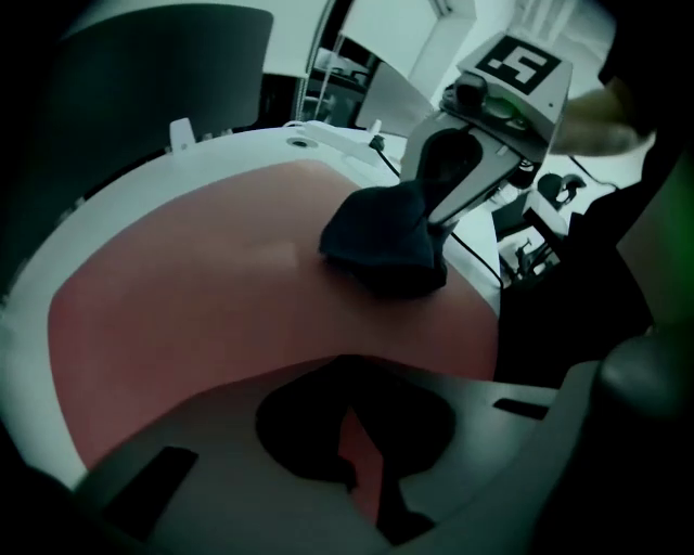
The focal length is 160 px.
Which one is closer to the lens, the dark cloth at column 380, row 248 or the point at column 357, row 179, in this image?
dark cloth at column 380, row 248
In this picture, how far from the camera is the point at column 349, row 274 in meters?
0.14
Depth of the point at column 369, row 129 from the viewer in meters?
0.48
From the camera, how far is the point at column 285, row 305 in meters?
0.11
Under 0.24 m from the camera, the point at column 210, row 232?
Yes.
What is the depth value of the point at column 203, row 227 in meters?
0.12
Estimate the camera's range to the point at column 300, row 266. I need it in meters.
0.13
